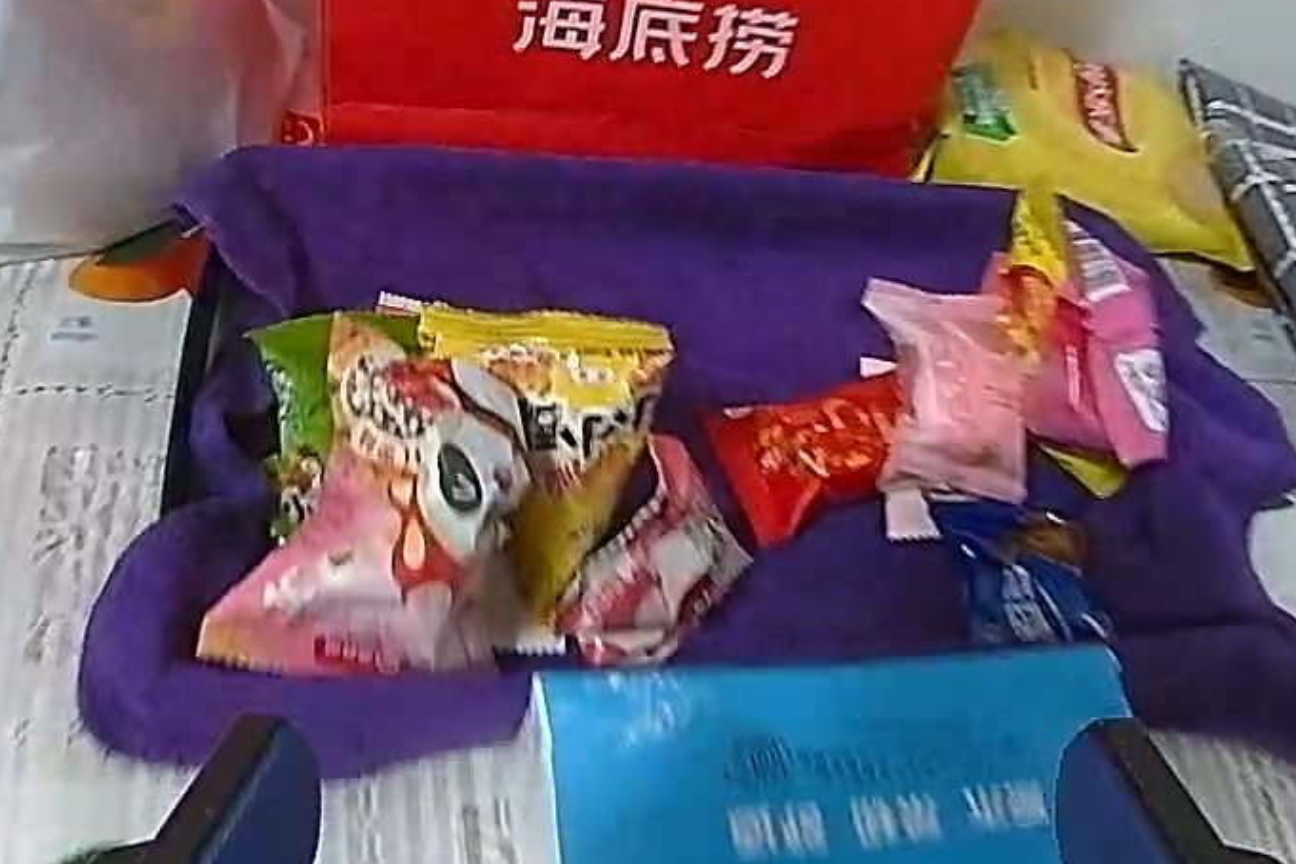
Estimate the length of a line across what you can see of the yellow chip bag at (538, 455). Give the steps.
Physical span ≈ 7.7 cm
Endpoints: (531, 613), (546, 311)
Span in pixels = √((546 − 531)² + (613 − 311)²) = 302 px
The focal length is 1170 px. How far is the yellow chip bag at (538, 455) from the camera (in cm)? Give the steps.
Depth = focal length × physical span ÷ span in pixels = 1170 × 7.7 ÷ 302 = 29.8 cm
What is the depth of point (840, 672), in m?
0.273
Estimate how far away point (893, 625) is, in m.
0.351
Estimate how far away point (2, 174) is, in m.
0.330
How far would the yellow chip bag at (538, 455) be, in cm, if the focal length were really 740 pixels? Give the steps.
Depth = focal length × physical span ÷ span in pixels = 740 × 7.7 ÷ 302 = 18.9 cm
